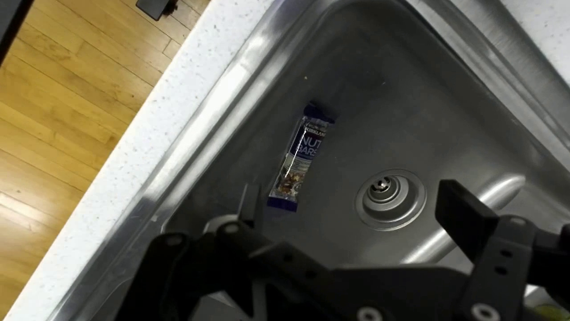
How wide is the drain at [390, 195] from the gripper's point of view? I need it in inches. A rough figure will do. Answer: It measures about 4 inches.
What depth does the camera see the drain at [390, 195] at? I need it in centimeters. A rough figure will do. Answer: It's 54 centimeters away.
